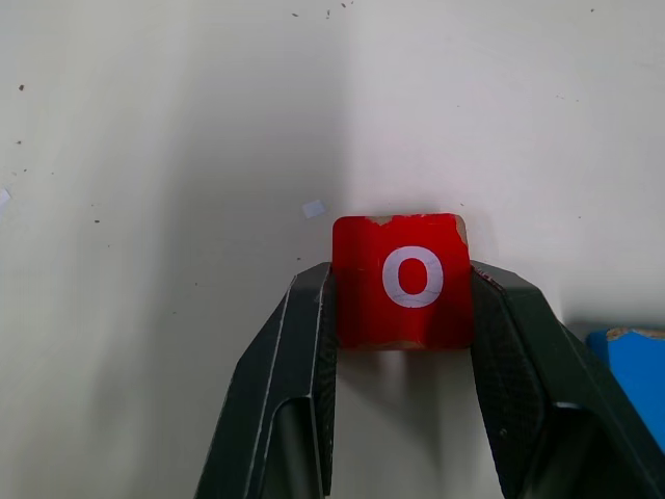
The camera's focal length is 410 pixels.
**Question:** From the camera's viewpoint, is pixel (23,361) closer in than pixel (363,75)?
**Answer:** yep

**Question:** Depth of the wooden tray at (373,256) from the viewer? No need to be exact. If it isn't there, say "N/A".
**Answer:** N/A

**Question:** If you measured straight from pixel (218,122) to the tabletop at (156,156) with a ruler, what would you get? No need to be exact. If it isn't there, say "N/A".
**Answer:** roughly 0.02 metres

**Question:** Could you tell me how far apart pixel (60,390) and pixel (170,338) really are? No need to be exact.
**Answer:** The distance is about 0.03 metres.

